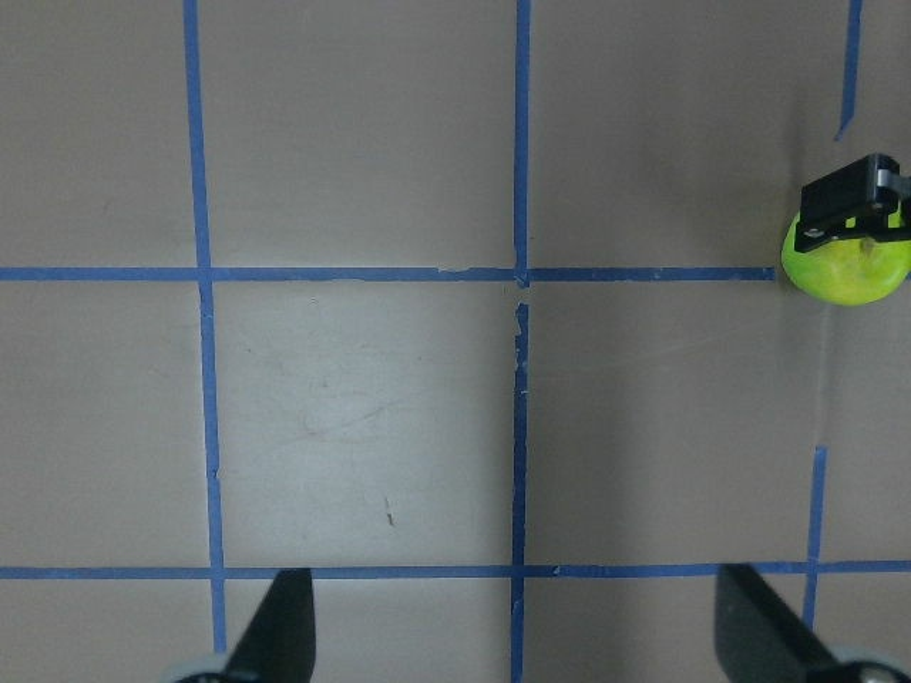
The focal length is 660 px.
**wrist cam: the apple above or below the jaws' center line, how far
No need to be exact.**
The apple is 7cm up.

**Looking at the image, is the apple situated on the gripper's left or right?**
The answer is right.

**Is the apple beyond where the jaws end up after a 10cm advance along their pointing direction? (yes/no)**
Yes.

